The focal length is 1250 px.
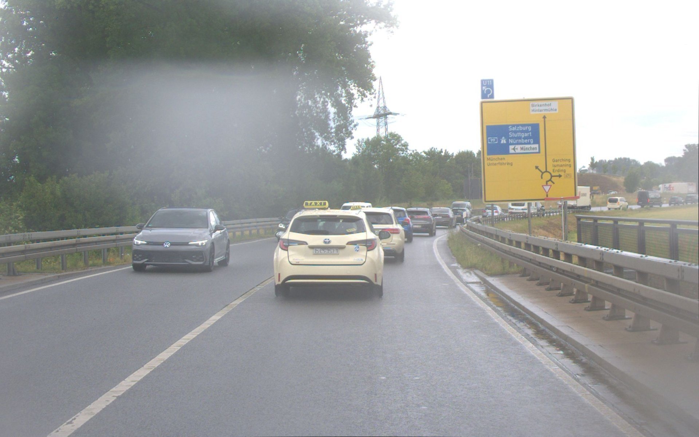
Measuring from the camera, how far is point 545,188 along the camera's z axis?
54.2 m

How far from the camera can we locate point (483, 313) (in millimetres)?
17884

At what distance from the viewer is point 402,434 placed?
849 cm

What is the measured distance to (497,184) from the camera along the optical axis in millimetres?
54489

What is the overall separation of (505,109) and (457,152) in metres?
2.80

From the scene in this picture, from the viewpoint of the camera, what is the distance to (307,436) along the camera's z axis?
8282 millimetres

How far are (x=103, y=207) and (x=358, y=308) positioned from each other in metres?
27.3

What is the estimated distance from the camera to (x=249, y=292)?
70.4ft

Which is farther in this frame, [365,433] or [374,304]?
[374,304]

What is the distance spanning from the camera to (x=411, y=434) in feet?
27.6

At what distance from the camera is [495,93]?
178 ft

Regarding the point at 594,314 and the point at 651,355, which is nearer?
the point at 651,355

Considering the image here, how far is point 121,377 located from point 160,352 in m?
1.67

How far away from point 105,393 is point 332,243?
917 cm

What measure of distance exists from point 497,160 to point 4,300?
37233mm

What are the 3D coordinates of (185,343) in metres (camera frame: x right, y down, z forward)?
(-1.80, 1.43, 13.88)

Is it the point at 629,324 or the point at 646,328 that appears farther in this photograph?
the point at 629,324

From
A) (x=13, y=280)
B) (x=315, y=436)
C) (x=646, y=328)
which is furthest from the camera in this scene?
(x=13, y=280)

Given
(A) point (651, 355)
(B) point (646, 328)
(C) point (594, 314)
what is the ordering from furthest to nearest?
(C) point (594, 314)
(B) point (646, 328)
(A) point (651, 355)

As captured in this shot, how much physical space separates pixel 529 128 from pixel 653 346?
139ft

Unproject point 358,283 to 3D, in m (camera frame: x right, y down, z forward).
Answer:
(0.17, 1.06, 19.09)

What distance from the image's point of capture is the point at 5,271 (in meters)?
23.3

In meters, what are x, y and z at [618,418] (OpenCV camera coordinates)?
(1.98, 1.48, 9.11)
